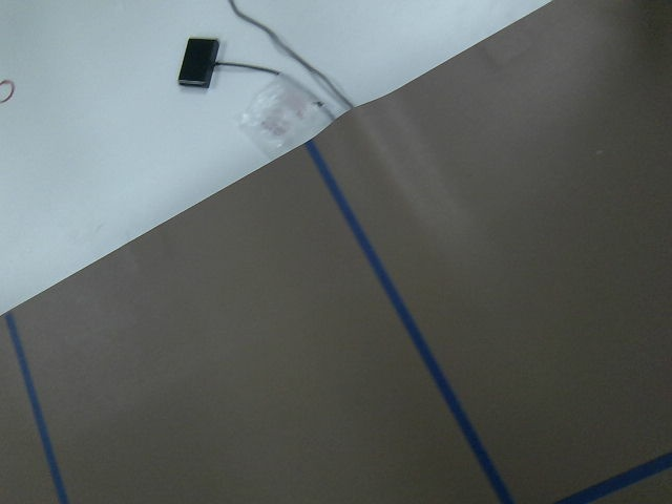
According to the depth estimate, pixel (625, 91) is 0.442 m from the camera.
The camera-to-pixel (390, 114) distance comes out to 0.493 m.
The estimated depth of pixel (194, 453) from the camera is 0.479 m.
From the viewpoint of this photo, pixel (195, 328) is 0.503 m away.
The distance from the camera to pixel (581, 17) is 0.463 m.
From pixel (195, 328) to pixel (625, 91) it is 0.470 m.
